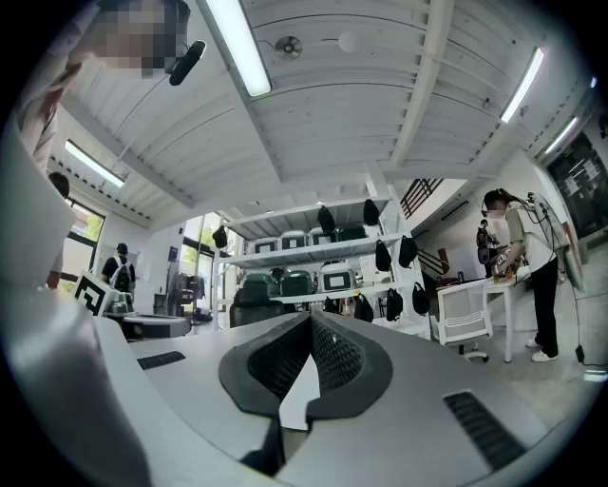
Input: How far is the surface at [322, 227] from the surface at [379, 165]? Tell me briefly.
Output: 1.68 meters
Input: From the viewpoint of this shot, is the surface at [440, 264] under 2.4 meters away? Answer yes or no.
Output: no
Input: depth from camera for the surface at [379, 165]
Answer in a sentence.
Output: I'd say 2.04 meters.
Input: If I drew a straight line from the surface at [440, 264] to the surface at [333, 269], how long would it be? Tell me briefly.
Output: roughly 4.29 meters
